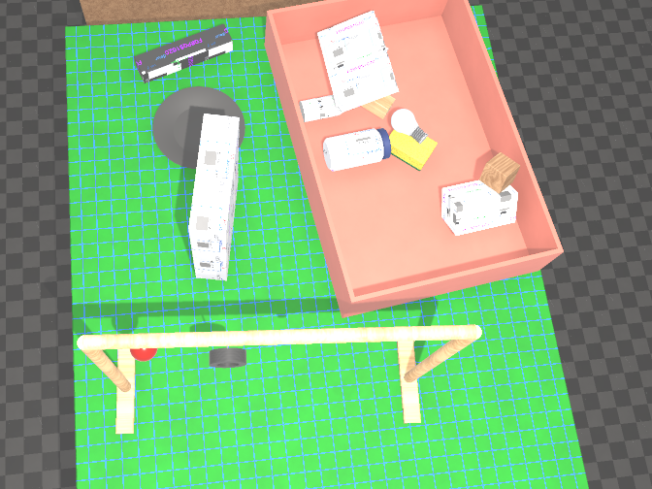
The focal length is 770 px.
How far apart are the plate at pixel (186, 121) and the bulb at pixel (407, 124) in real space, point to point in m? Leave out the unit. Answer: 0.44
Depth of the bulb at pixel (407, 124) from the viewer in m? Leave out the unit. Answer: 1.49
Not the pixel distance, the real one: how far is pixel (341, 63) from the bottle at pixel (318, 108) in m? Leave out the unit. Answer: 0.10
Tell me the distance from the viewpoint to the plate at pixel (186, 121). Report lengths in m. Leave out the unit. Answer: 1.53
